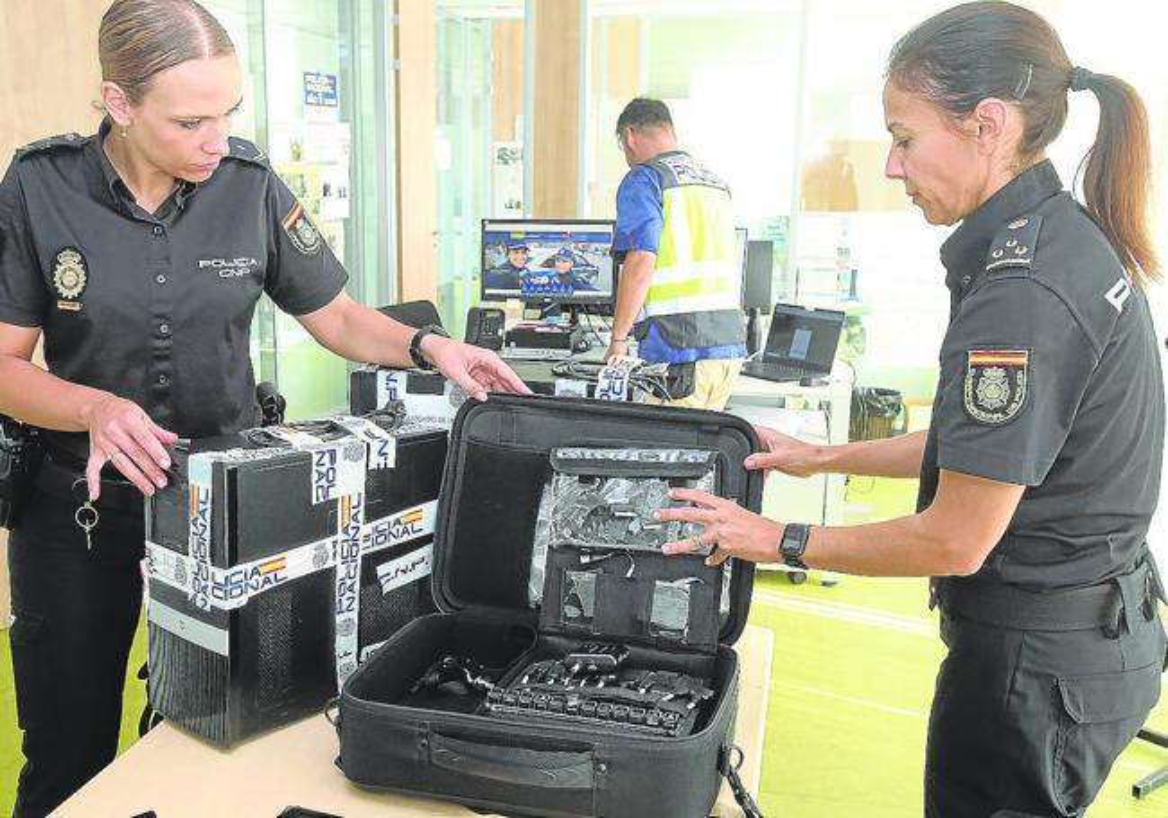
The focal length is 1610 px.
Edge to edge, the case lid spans 1.6 feet.
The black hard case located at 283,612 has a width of 1.2 feet.
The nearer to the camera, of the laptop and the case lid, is the case lid.
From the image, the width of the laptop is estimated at 1.0 feet.
